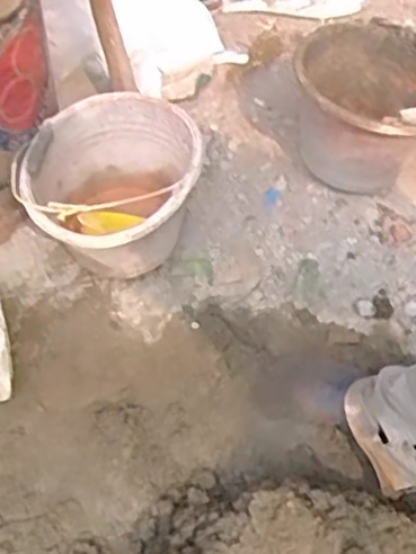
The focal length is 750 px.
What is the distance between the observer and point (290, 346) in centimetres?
113.1

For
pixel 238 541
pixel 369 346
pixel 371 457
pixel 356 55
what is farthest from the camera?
pixel 356 55

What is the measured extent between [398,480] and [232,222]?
49.4cm

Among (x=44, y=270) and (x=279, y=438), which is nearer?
(x=279, y=438)

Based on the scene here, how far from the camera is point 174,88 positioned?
1.428m

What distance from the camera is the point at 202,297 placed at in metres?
1.171

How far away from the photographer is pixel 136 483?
40.00 inches

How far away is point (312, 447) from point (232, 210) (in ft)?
1.404

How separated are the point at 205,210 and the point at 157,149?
0.434 feet

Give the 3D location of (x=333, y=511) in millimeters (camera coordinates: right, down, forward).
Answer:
(145, 272, 893)

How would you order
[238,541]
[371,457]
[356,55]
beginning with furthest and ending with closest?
[356,55] > [371,457] > [238,541]

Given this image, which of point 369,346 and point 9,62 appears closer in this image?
point 9,62

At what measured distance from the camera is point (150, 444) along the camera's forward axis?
1.037 metres

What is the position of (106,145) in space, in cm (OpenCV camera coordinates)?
(-16.5, -21.4, 120.6)

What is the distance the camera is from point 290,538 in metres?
0.905

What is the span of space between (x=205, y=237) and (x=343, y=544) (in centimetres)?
54.1

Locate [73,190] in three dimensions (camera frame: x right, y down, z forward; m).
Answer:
(-0.219, -0.141, 1.211)

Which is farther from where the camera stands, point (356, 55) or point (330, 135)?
point (356, 55)

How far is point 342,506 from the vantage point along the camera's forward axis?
2.940ft

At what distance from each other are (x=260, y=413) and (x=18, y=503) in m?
0.346

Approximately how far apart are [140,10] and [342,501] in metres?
1.064

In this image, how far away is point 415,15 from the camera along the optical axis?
5.740 feet

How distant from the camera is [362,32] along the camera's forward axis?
1265mm
